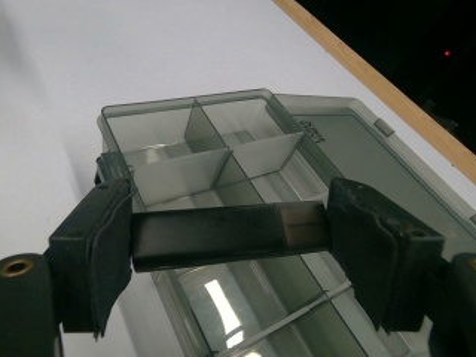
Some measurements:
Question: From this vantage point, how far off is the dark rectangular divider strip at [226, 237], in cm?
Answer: 8 centimeters

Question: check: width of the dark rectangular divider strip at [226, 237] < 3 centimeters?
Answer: yep

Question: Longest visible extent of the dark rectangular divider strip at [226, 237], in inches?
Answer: 2 inches

